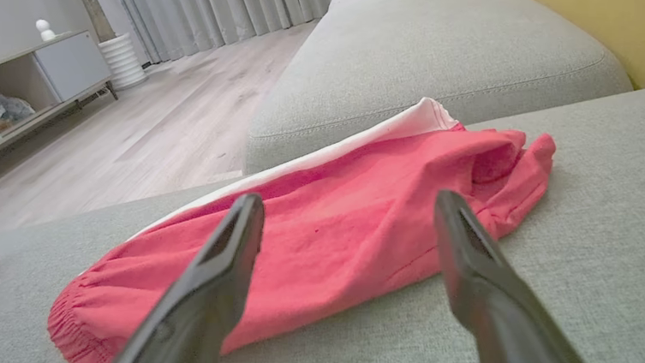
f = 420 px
Q: distance from camera to the spot at (194, 79) (centimeters)? Answer in JSON.
A: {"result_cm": 279.1}
Q: Which one's nearer, the spot at (329, 125) or the shorts at pixel (343, 231)? Answer in JSON.
A: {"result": "shorts at pixel (343, 231)"}
Q: Report the depth value at the spot at (280, 246). I need it in centimeters. Answer in JSON.
A: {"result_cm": 23.0}
Q: distance camera the spot at (382, 10)
I need it in centimeters. Answer in JSON.
A: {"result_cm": 98.6}
Q: Estimate depth: the spot at (215, 142). I need it in centimeters. Answer in JSON.
A: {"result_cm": 163.8}
Q: The spot at (519, 224): less than 30 cm from camera? Answer in JSON.
A: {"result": true}
Q: Estimate the camera's range to the spot at (289, 308). I need it in centimeters. Answer in JSON.
A: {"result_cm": 19.6}
Q: Tell me the distance between the shorts at pixel (343, 231) and the spot at (289, 308). I need it in centimeters. Answer in JSON.
A: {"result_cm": 5.5}
